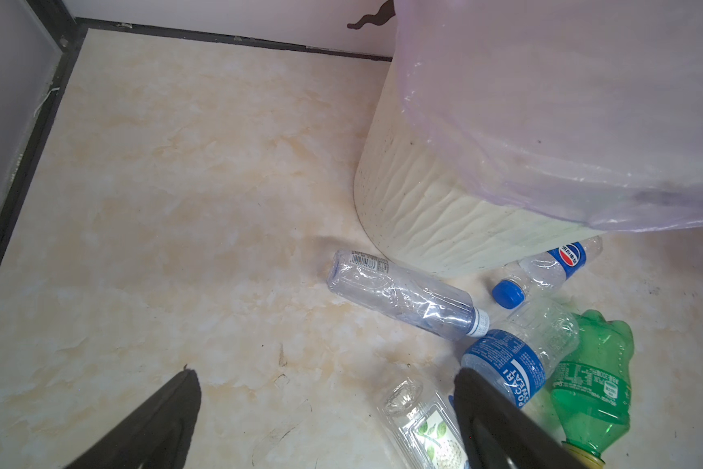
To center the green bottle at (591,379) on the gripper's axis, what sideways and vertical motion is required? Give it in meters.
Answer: right by 0.285 m, then down by 0.171 m
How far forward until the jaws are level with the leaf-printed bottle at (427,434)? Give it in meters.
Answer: 0.072 m
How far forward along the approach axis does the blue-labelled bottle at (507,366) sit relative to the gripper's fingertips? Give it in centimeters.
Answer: 12.0 cm
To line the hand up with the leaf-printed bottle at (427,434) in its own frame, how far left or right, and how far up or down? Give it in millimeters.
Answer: right by 90 mm, then down by 160 mm
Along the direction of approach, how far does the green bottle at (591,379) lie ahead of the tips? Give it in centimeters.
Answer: 12.5 cm
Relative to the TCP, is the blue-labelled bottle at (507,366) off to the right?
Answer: yes
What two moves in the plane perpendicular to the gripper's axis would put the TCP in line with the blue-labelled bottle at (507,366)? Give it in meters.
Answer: right by 0.183 m, then down by 0.142 m
